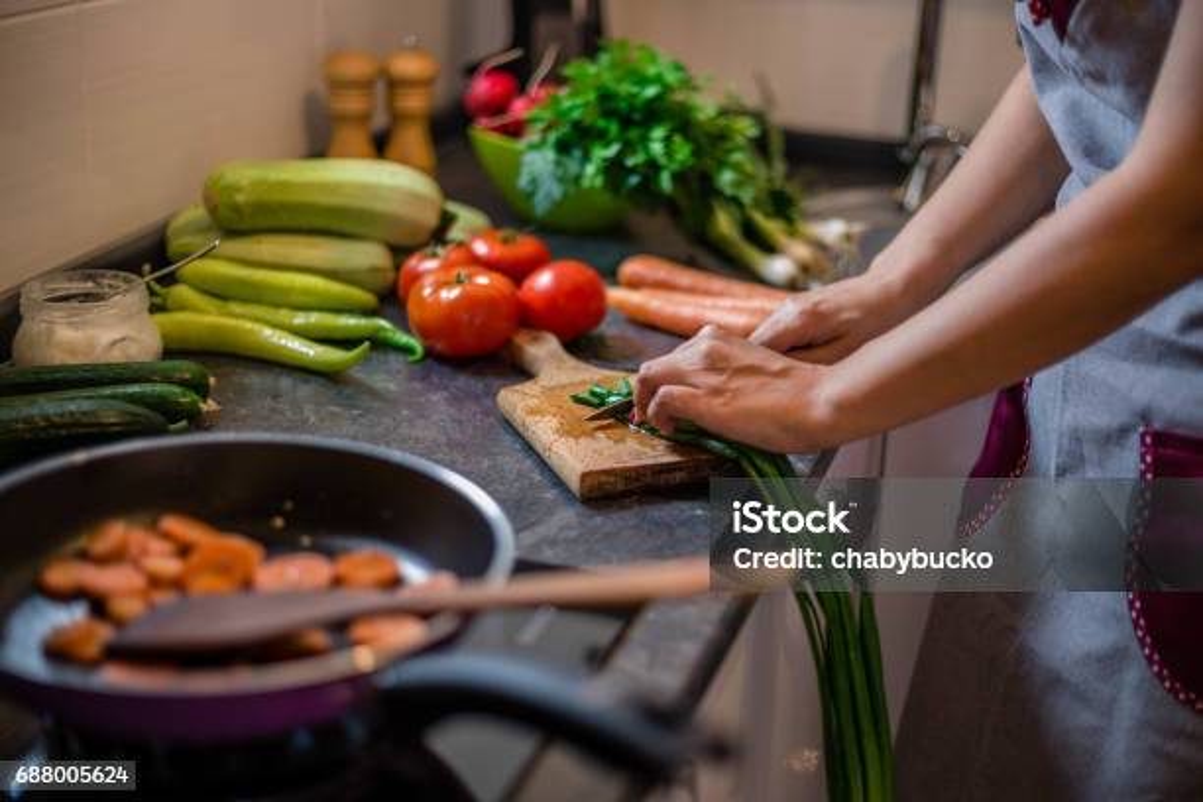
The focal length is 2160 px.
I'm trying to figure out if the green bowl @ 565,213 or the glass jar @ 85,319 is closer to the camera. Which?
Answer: glass jar
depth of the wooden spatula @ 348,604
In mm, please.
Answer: 967
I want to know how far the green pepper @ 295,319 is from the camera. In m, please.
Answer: 1.387
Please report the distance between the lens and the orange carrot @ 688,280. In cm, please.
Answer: 149.7
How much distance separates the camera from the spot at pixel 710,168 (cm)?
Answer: 158.3
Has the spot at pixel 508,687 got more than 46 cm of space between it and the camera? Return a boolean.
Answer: true
